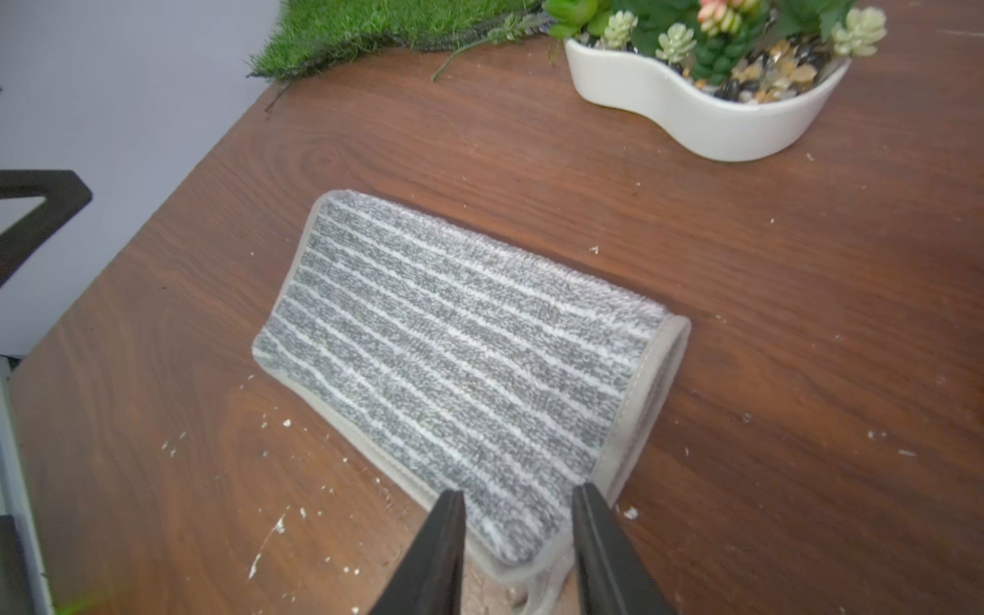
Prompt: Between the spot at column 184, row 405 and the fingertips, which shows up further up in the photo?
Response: The spot at column 184, row 405.

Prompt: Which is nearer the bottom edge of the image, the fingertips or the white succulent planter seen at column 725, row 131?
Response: The fingertips.

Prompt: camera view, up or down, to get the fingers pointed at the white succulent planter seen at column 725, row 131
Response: Up.

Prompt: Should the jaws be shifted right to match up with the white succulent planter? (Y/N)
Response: Y.

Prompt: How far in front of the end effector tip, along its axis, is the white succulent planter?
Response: 13.2cm.

